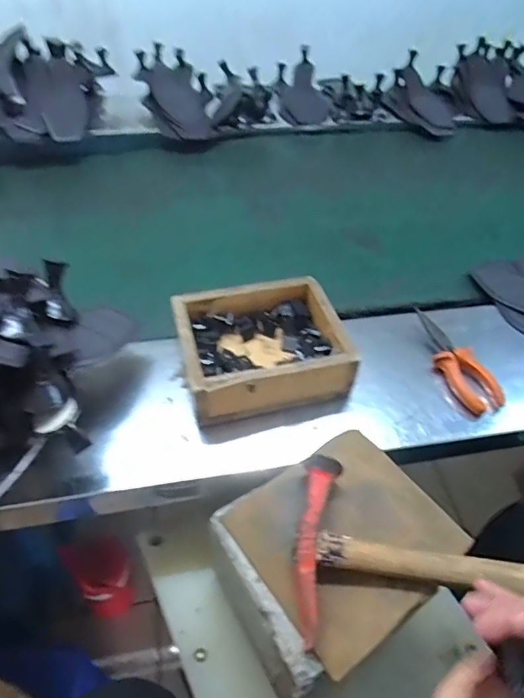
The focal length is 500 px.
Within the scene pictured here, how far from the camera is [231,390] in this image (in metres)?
0.504

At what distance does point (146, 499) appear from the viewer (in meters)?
0.498

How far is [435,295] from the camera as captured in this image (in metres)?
0.733

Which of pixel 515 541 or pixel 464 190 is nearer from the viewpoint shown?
pixel 515 541

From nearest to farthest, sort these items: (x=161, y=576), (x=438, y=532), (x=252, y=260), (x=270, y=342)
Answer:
(x=438, y=532)
(x=161, y=576)
(x=270, y=342)
(x=252, y=260)

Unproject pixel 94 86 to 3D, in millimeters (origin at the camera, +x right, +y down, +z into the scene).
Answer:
(-378, -591, 1120)

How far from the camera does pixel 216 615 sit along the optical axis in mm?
517

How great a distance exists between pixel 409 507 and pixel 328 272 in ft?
1.378

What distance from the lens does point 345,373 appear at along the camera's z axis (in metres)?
0.533

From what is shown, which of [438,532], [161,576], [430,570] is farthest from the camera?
[161,576]

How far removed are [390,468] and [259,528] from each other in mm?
140

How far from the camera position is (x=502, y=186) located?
1013 mm

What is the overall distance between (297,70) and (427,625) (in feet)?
3.760

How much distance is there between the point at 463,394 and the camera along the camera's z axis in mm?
564

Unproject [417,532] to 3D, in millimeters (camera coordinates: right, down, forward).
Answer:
(135, 160, 432)

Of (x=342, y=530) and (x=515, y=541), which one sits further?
(x=515, y=541)

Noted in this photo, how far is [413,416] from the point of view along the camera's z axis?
1.829 feet

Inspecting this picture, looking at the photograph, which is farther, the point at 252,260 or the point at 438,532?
the point at 252,260

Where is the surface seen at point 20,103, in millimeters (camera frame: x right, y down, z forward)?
(-448, -457, 924)

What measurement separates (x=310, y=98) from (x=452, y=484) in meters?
1.044

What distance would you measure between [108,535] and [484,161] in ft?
3.633

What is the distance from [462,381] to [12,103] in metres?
0.921

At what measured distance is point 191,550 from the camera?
0.560m
